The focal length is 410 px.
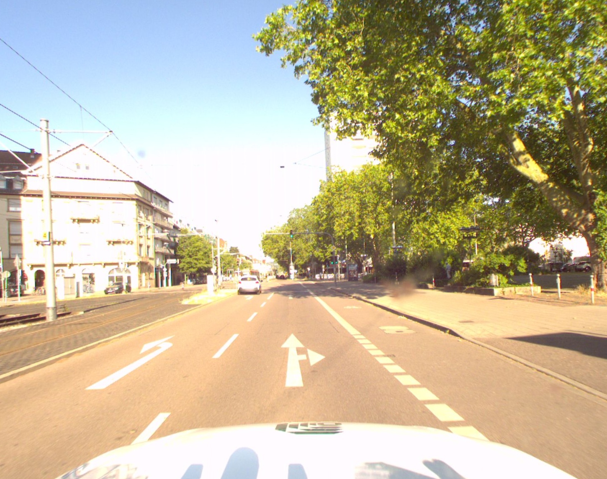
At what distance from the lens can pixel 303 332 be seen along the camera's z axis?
36.3ft

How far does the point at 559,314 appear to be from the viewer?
1148cm

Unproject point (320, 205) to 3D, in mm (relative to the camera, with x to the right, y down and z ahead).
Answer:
(2362, -4560, 57509)

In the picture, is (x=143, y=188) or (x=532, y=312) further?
(x=143, y=188)

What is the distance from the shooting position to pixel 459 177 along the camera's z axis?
25051 millimetres

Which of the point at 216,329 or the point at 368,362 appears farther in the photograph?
the point at 216,329

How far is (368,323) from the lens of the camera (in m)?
13.0

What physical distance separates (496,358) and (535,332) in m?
2.61

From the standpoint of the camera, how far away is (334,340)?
944 cm

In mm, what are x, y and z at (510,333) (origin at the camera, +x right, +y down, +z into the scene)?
(4824, 2177, 9327)

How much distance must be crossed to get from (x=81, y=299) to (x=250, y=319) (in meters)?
26.1

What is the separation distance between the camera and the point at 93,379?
6.08 metres

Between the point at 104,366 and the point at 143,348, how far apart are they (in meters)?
1.88

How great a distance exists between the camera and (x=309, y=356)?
7.65 meters

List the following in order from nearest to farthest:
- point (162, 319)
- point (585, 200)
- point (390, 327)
point (390, 327), point (162, 319), point (585, 200)

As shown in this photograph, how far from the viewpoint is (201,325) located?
12.9m

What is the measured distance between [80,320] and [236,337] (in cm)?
848

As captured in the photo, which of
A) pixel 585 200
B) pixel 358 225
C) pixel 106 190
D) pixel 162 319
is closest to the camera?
pixel 162 319

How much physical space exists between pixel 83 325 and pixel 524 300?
16.3 m

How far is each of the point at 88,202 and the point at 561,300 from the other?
69072mm

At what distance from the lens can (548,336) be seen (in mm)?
8635

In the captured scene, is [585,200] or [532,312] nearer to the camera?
[532,312]

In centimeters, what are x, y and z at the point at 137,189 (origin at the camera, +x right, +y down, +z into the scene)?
(-2914, -863, 7230)
